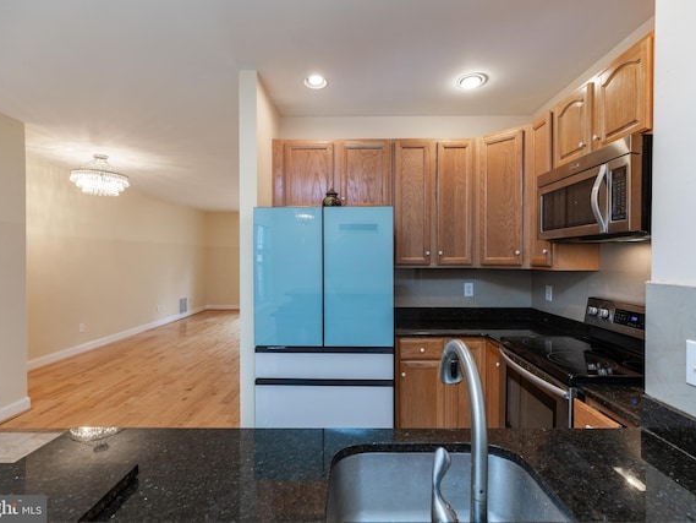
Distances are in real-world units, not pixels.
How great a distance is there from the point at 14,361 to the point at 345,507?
3544 mm

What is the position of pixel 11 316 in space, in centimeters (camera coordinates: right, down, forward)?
(-287, 47, 282)

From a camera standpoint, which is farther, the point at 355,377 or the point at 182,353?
the point at 182,353

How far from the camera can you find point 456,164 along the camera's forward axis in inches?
95.7

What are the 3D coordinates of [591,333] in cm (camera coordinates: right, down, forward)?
(153, 45, 200)

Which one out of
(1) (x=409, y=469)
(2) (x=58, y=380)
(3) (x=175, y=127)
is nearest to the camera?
(1) (x=409, y=469)

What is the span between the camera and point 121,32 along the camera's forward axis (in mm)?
1754

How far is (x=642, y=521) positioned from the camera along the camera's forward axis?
55 centimetres

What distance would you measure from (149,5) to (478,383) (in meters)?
2.11

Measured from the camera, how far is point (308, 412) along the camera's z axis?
2.01 m

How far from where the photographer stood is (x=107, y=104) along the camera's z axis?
256 centimetres

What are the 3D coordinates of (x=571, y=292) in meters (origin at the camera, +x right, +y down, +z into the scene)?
(1.57, 0.21, 2.23)

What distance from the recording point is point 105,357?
451cm

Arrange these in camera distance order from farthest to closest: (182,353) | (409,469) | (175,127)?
(182,353)
(175,127)
(409,469)

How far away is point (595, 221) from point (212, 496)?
1.78m

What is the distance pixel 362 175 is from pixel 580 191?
4.51 ft

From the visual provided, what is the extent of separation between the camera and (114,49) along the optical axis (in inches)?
74.7

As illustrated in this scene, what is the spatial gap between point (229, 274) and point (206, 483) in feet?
26.9

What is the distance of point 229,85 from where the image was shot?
228 centimetres

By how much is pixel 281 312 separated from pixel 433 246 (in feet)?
4.00

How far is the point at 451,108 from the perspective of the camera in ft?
8.41

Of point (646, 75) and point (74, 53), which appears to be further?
point (74, 53)

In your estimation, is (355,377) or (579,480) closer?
(579,480)
